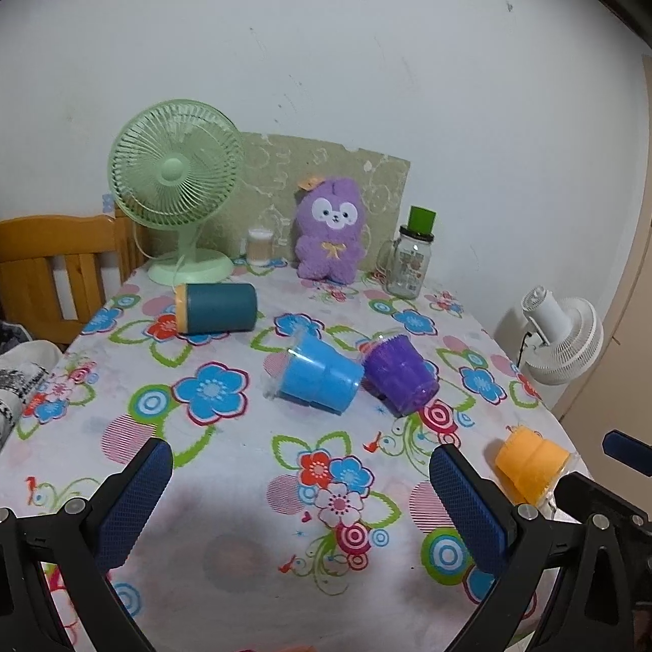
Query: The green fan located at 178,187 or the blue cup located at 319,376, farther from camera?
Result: The green fan, it's more distant.
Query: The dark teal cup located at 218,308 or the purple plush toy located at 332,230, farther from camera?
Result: The purple plush toy, it's more distant.
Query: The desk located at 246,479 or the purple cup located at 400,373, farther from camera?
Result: The purple cup, it's more distant.
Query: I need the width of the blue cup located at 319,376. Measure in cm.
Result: 7.5 cm wide.
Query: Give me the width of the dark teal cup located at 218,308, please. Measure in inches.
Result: It's about 2.7 in across.
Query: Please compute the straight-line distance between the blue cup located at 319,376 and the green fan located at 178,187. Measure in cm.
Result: My estimate is 34.8 cm.
